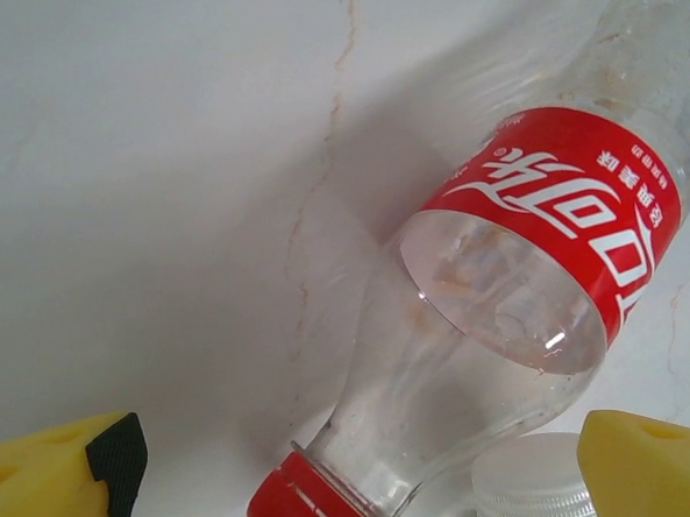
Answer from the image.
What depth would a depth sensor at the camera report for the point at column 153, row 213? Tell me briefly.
I'd say 13.0 cm.
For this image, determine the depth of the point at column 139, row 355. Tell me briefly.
I'd estimate 12.2 cm.
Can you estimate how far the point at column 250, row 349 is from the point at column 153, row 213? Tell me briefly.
Roughly 4.7 cm.
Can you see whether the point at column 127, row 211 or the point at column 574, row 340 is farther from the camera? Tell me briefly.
I'd go with the point at column 127, row 211.
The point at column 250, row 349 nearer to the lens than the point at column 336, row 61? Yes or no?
yes
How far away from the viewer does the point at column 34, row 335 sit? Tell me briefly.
Looks like 11.5 cm.
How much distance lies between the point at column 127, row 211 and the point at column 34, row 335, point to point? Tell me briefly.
Estimated: 3.9 cm.
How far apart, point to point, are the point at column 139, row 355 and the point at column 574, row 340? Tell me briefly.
11.0 cm or so.
